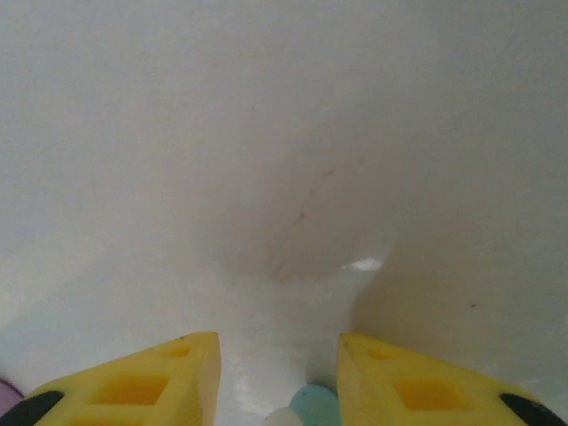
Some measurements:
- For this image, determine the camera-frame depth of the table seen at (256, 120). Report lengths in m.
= 0.079
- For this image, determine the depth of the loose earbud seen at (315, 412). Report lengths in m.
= 0.098
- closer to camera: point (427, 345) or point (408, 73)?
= point (408, 73)
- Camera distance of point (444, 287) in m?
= 0.080
